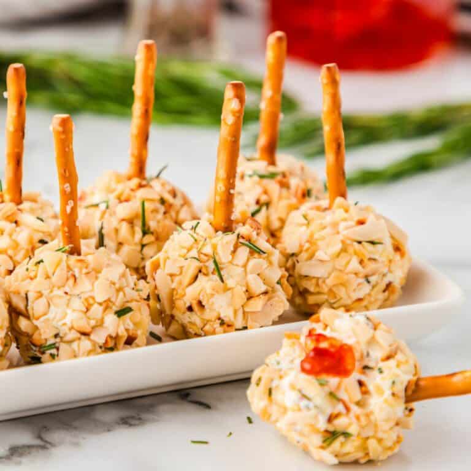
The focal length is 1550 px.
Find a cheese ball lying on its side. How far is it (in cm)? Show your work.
Position in the image: (343, 398)
Edges: (249, 387), (413, 387)
Size in the image = 413 − 249 = 164 px
Physical size ≈ 3.5 cm
Distance = focal length × physical size / size in the image = 1550 × 3.5 / 164 = 33.1 cm
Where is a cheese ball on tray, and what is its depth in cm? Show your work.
Position in the image: (75, 286)
Edges: (58, 114), (80, 356)
Size in the image = √((80 − 58)² + (356 − 114)²) = 243 px
Physical size ≈ 5.5 cm
Distance = focal length × physical size / size in the image = 1550 × 5.5 / 243 = 35.1 cm
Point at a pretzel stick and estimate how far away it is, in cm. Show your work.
Position in the image: (227, 155)
Edges: (220, 230), (235, 81)
Size in the image = √((235 − 220)² + (230 − 81)²) = 150 px
Physical size ≈ 3.5 cm
Distance = focal length × physical size / size in the image = 1550 × 3.5 / 150 = 36.2 cm
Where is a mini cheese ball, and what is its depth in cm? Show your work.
Position in the image: (219, 256)
Edges: (210, 333), (239, 81)
Size in the image = √((239 − 210)² + (333 − 81)²) = 254 px
Physical size ≈ 6.0 cm
Distance = focal length × physical size / size in the image = 1550 × 6.0 / 254 = 36.6 cm
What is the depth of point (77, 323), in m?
0.349
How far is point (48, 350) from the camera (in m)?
0.350
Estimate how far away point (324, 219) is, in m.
0.387
